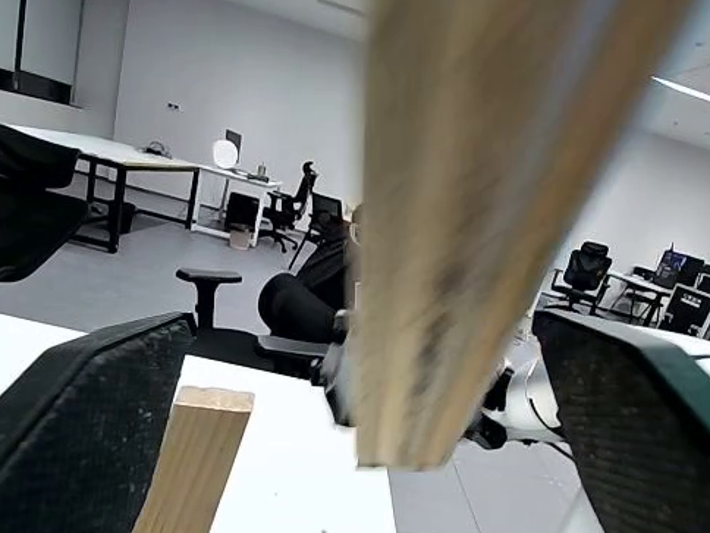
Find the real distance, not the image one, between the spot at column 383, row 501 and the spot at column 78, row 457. 50.7 centimetres.
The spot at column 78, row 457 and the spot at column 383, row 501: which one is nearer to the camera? The spot at column 78, row 457.
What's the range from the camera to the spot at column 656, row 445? 6.0 centimetres.
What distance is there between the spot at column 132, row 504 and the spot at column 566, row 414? 8.0 centimetres.
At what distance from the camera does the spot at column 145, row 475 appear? 7.9 centimetres.
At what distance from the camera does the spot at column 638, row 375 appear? 6.5 centimetres.
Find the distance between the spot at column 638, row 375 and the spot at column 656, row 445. 1.0 centimetres.
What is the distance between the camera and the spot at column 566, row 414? 8.3 centimetres.
